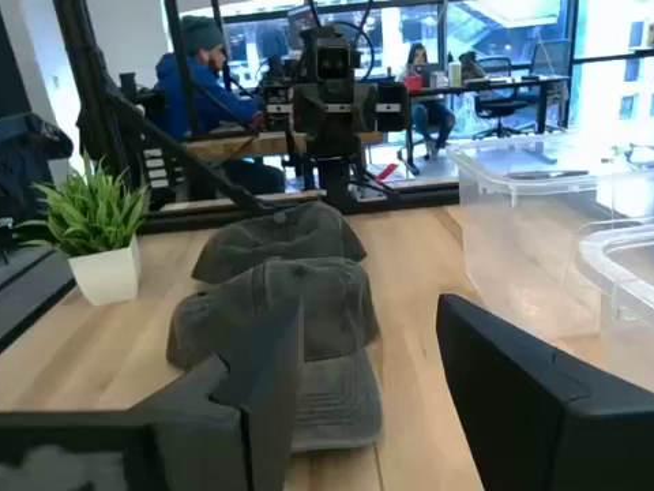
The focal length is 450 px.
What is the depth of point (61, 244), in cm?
47.4
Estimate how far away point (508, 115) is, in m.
3.90
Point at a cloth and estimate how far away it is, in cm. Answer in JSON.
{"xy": [210, 113], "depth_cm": 202.3}
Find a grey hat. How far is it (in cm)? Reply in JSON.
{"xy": [200, 33], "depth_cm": 201.6}
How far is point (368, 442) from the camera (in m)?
0.29
